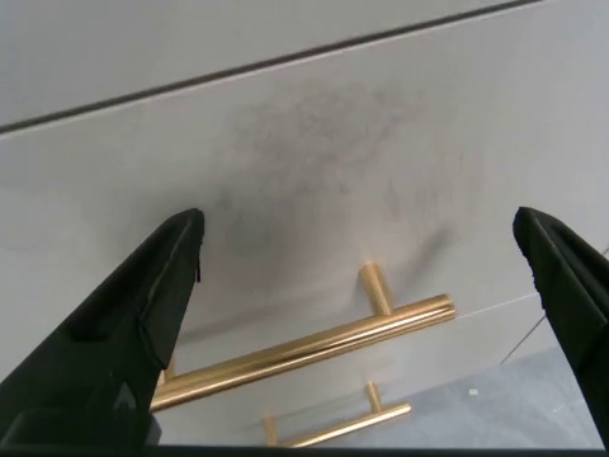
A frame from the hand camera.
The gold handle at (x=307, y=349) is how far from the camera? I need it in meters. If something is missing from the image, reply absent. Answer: 0.200
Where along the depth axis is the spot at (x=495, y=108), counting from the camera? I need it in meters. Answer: 0.163
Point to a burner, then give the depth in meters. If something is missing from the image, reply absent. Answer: absent
